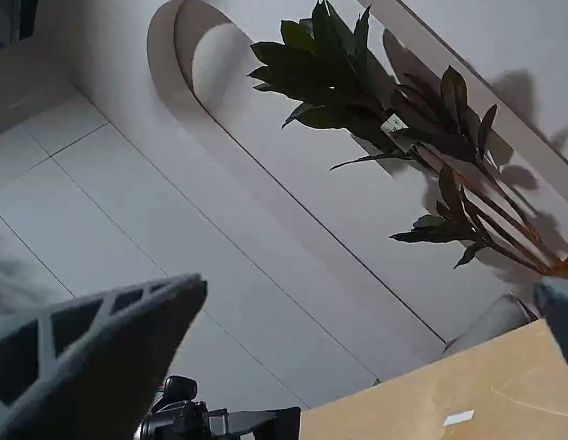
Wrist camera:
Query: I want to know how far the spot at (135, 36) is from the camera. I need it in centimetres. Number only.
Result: 254.5
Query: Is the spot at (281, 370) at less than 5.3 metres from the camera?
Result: yes
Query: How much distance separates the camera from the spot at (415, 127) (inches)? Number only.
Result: 66.7
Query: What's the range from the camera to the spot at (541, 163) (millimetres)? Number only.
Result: 1681
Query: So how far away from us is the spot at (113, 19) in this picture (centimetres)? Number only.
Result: 257.9
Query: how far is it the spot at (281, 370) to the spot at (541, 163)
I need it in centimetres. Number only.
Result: 175.9
